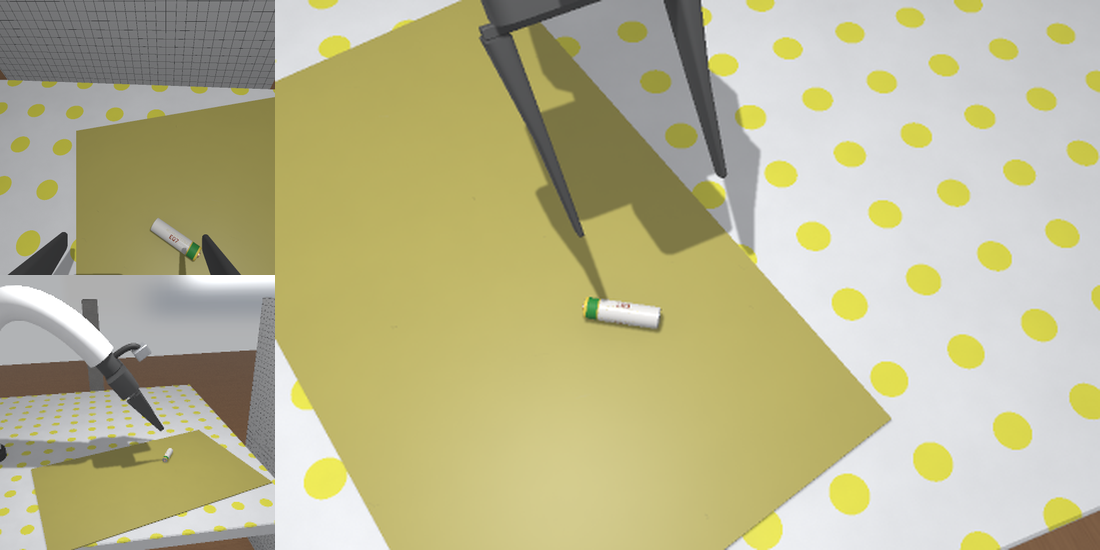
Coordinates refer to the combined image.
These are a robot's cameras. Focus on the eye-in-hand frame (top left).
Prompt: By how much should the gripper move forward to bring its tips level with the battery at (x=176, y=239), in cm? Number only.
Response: 7.0

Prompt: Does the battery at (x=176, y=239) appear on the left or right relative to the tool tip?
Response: right

